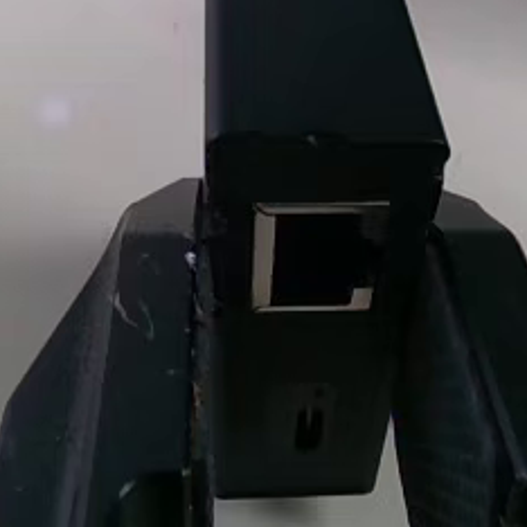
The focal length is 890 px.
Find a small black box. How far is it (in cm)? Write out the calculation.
Location: (327, 147)
Edge pixels: (207, 186), (438, 191)
Apparent span = √((438 − 207)² + (191 − 186)²) = 231 px
Actual span ≈ 1.9 cm
Depth = focal length × actual span / apparent span = 890 × 1.9 / 231 = 7.3 cm
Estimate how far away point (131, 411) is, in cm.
6.3
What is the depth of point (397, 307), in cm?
8.0
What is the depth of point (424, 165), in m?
0.073
